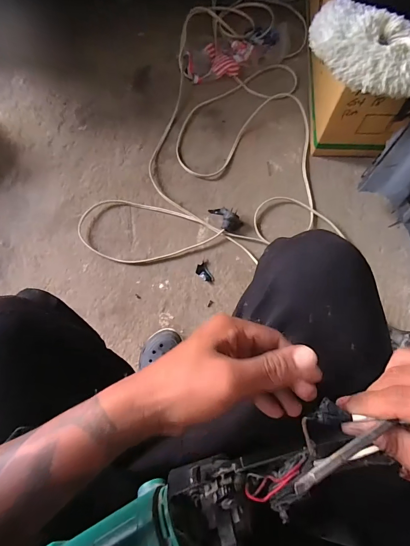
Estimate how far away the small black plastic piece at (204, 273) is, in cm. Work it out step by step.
Endpoints: (202, 261), (211, 283)
Physical span ≈ 5.4 cm
Span in pixels = √((211 − 202)² + (283 − 261)²) = 24 px
Focal length ≈ 320 px
Distance from the camera = focal length × physical span / span in pixels = 320 × 5.4 / 24 = 72.0 cm
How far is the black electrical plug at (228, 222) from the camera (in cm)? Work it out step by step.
Endpoints: (208, 210), (243, 225)
Physical span ≈ 9.0 cm
Span in pixels = √((243 − 208)² + (225 − 210)²) = 38 px
Distance from the camera = focal length × physical span / span in pixels = 320 × 9.0 / 38 = 75.8 cm
